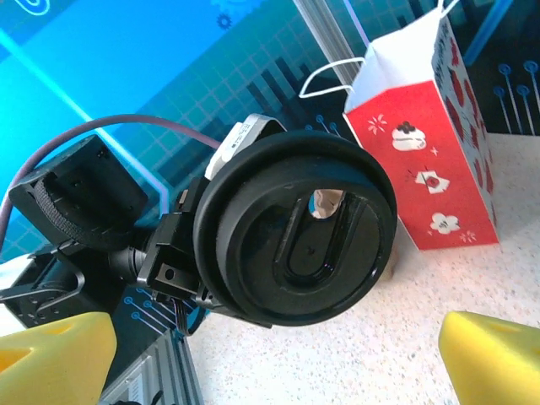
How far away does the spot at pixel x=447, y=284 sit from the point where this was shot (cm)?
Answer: 44.8 cm.
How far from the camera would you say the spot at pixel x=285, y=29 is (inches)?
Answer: 27.9 in.
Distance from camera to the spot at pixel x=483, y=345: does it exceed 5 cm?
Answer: Yes.
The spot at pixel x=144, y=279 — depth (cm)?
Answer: 17.1 cm.
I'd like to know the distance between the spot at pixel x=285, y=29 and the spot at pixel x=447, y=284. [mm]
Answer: 592 mm.
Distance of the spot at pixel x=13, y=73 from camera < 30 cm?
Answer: No.
